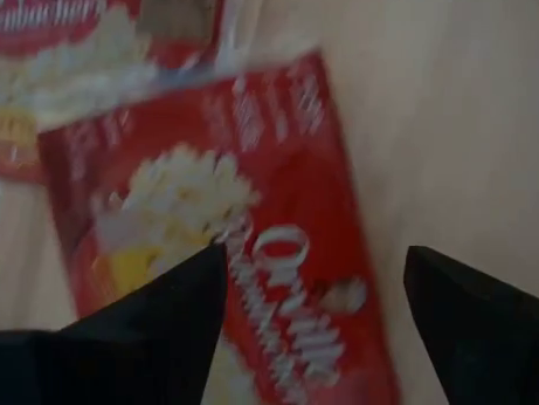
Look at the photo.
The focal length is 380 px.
(1) Before grasping the popcorn bag near (7, 38), what lateral and vertical alignment move is needed?
Solution: Roughly 13.0 centimetres to the left and 6.5 centimetres up.
(2) Forward gap along the approach axis between gripper tips and the popcorn bag near (7, 38)?
Solution: About 7.7 centimetres along the axis.
